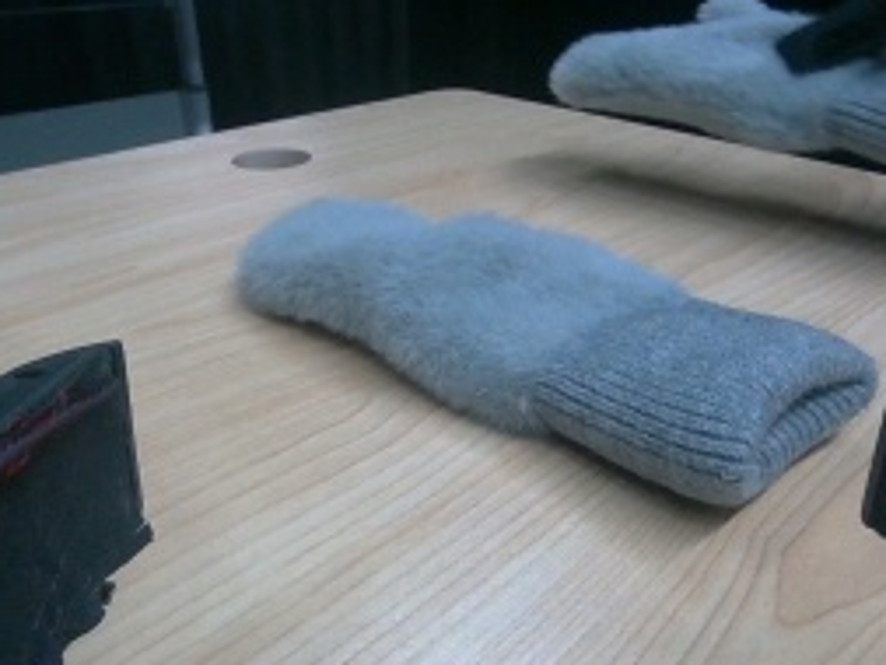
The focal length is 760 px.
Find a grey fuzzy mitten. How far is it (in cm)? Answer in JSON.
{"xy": [548, 337], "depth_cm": 22.7}
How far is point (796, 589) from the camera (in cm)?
17.3
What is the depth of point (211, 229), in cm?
37.6
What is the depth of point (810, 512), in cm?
19.6
